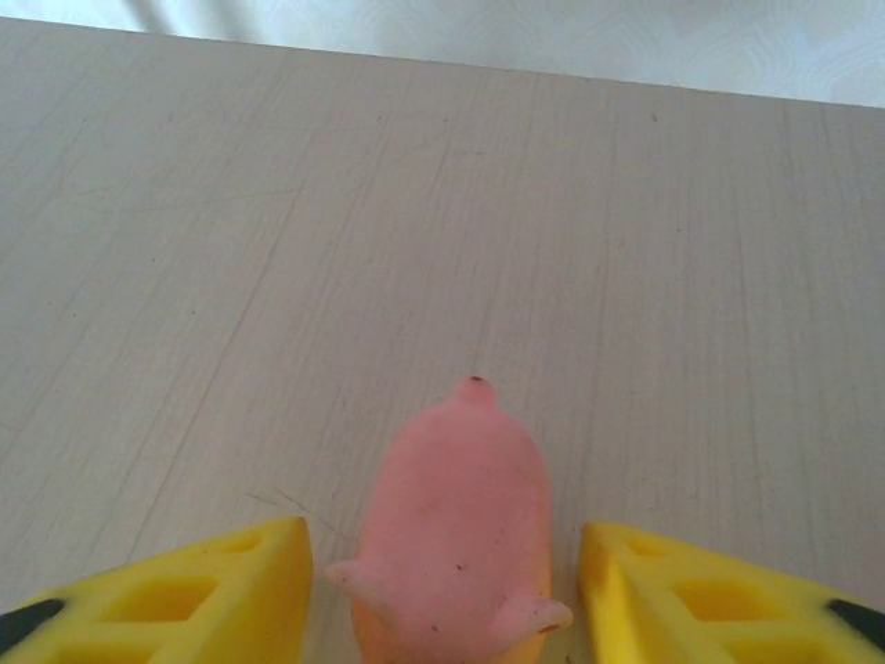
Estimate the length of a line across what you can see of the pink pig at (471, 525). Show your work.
Real span ≈ 2.9 cm
Opposite edges: (359, 545), (549, 512)
Span in pixels = √((549 - 359)² + (545 - 512)²) = 193 px
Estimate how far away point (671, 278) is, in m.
0.126
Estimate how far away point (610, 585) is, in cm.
7.7
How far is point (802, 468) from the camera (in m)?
0.103
